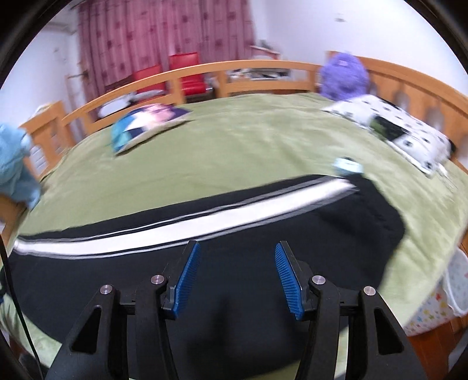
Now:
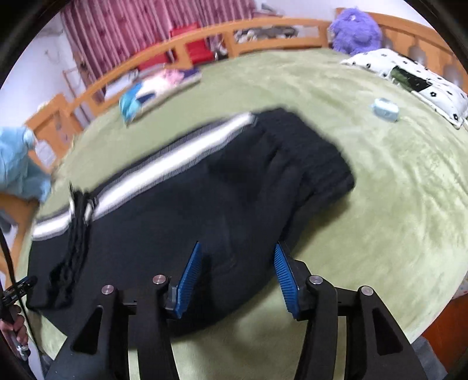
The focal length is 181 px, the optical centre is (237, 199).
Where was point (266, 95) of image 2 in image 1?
[238, 149]
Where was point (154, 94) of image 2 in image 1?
[143, 129]
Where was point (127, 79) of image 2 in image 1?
[123, 101]
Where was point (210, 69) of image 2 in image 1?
[198, 109]
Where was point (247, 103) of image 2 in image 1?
[218, 156]
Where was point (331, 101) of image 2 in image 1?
[295, 159]
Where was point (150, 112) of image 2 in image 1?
[137, 147]
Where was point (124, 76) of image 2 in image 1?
[121, 98]
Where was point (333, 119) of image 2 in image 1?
hidden
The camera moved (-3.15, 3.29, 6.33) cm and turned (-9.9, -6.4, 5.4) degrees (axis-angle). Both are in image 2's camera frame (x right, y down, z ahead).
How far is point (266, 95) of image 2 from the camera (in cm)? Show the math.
Same point in image 1: (238, 149)
Lens distortion: too large to triangulate
Depth ≈ 38.3 cm
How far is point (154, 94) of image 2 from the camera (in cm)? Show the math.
Same point in image 1: (143, 129)
Lens distortion: too large to triangulate
Depth ≈ 50.6 cm
